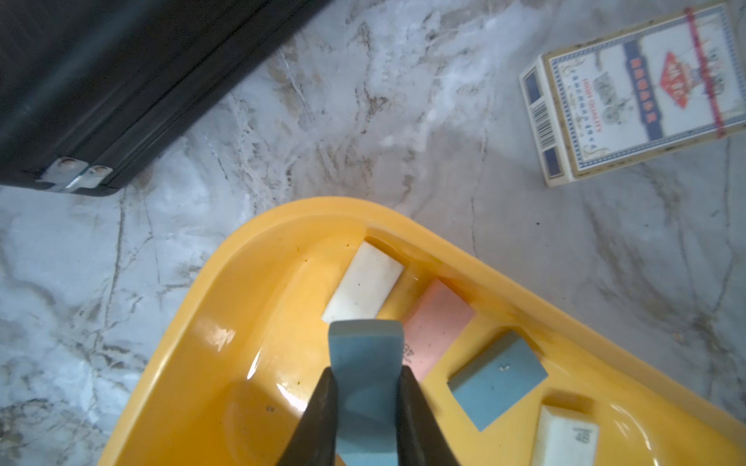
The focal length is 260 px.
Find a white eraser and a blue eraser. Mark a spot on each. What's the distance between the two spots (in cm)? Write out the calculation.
White eraser: at (363, 288), depth ≈ 13.2 cm
Blue eraser: at (365, 346), depth ≈ 8.2 cm
Gap in the image plane ≈ 0.7 cm
Depth gap = 13.2 − 8.2 = 5.0 cm
Straight-line distance = √(gap in the image plane² + depth gap²) = √(0.7² + 5.0²) = 5.0 cm
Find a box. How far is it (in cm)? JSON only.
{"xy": [210, 290], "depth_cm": 8.3}
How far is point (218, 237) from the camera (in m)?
0.15
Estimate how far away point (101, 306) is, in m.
0.15
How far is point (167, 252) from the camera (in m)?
0.15
